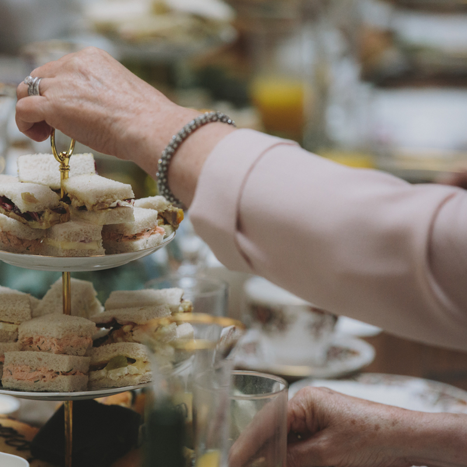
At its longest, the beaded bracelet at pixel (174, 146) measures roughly 2.7 inches.
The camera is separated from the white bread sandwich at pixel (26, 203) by 31.2 inches.
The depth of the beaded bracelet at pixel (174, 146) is 31.2 inches.
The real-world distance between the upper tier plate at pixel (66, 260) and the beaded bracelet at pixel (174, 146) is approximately 4.6 inches.
